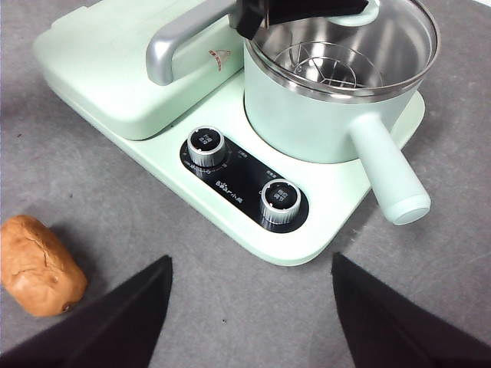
Which way, up or down in its own camera frame, should the end effector shift to point directly at the small steamer? up
How much space is there between your fingertips and the potato? Give it in millimetres. Just the number. 232
Give the depth of the small steamer relative to the camera. Give it in millimetres. Just the number. 263
Where does the small steamer sit laterally compared with the fingertips? Give it in millimetres. Just the number. Positive means right. 53
